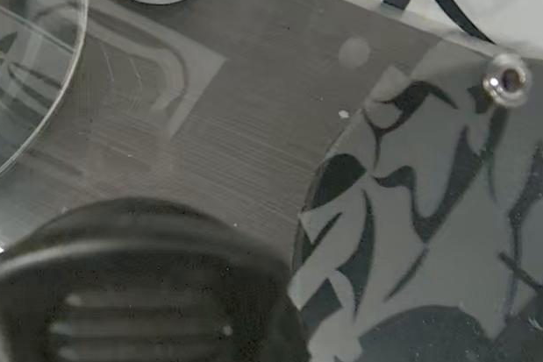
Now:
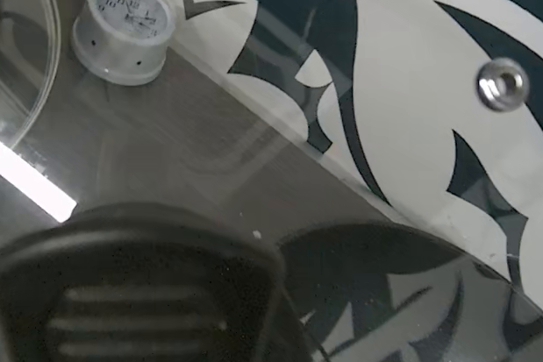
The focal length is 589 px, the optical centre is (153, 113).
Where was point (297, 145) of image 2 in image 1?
[373, 9]
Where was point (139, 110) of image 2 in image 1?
[195, 22]
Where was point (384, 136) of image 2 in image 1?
out of view
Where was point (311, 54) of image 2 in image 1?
out of view
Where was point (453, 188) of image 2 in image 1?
out of view
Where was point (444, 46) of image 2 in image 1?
out of view
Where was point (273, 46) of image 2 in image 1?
out of view
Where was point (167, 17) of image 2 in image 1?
out of view
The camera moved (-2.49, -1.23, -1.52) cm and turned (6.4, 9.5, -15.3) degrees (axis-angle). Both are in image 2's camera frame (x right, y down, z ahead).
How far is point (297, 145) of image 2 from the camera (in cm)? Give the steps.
Match in image 1: (373, 9)
Lens distortion: small, but non-square pixels can throw off triangulation
Depth ≈ 56.2 cm
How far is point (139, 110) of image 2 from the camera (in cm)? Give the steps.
Match in image 1: (195, 22)
Lens distortion: small, but non-square pixels can throw off triangulation
Depth ≈ 51.0 cm
